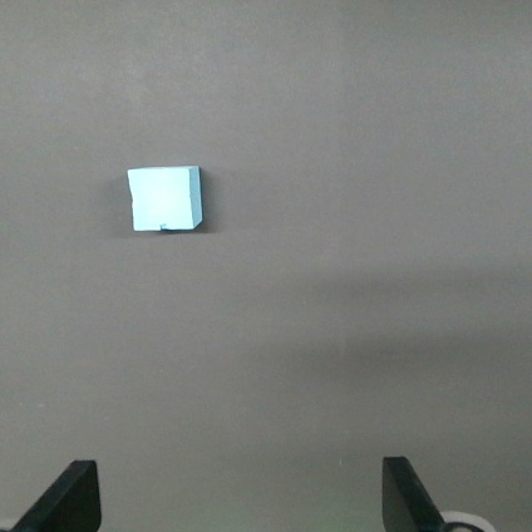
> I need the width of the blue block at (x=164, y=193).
That'd be about 67 millimeters.
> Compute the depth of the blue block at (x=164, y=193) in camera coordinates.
It's 481 millimeters away.
